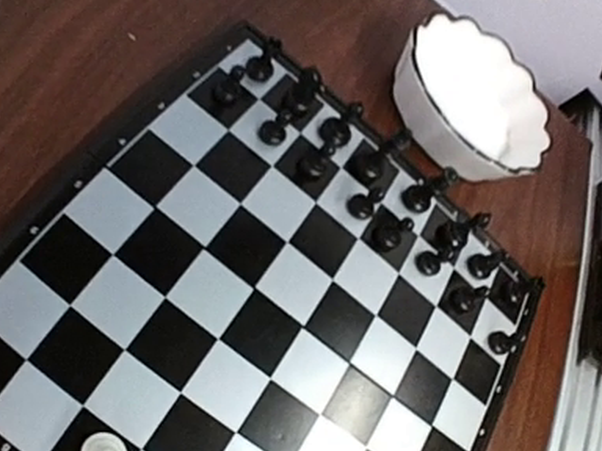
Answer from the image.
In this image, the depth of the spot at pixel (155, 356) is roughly 8.9 inches.
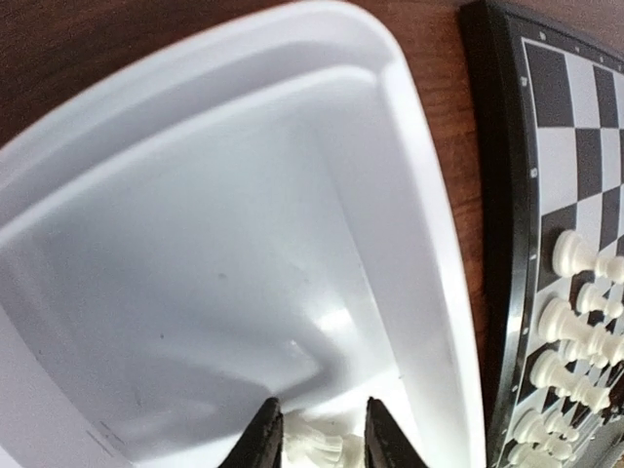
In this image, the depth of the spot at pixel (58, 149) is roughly 1.2 inches.
